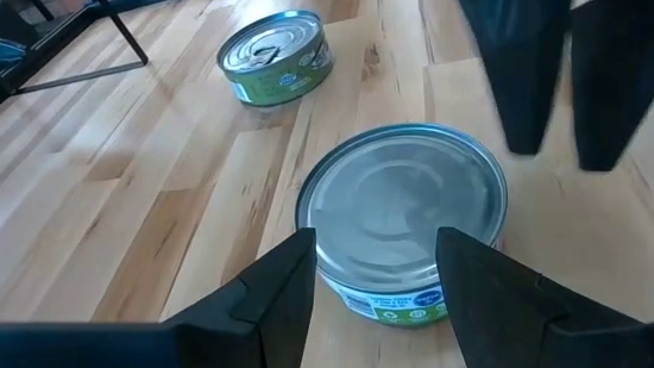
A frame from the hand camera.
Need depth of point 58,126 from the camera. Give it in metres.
0.382 metres.
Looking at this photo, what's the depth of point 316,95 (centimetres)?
The depth is 28.1 centimetres.
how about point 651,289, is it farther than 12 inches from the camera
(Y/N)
N
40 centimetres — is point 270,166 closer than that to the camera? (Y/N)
Y
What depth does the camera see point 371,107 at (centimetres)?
I'd say 25.2 centimetres.
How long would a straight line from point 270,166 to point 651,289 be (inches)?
Roughly 7.6 inches.
